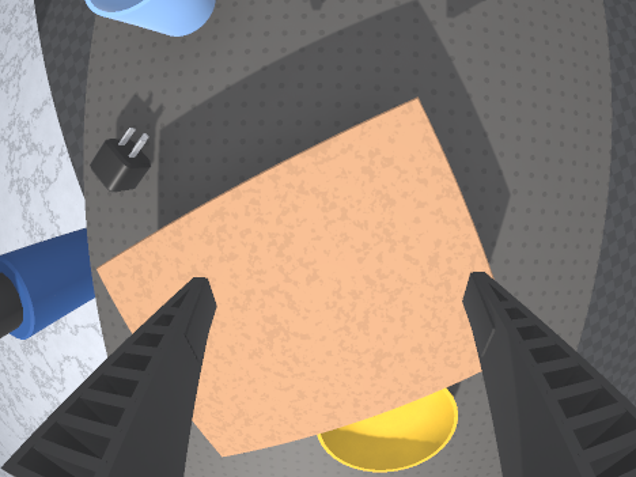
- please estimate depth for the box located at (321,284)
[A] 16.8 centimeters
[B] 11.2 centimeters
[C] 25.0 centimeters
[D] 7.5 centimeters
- [A] 16.8 centimeters
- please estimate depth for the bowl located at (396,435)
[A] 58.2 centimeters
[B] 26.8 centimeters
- [B] 26.8 centimeters
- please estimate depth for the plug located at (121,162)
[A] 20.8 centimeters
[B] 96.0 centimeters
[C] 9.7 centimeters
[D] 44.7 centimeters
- [A] 20.8 centimeters
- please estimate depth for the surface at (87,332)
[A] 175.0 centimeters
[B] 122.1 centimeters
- [B] 122.1 centimeters
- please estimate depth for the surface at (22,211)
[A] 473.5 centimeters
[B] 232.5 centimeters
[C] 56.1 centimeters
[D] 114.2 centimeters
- [D] 114.2 centimeters
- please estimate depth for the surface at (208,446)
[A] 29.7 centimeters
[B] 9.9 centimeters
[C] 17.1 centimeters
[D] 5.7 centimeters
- [A] 29.7 centimeters
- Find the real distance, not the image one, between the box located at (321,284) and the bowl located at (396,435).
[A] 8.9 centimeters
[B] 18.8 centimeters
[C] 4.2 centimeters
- [B] 18.8 centimeters
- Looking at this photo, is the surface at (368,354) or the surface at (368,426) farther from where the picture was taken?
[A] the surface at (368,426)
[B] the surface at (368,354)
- [A] the surface at (368,426)
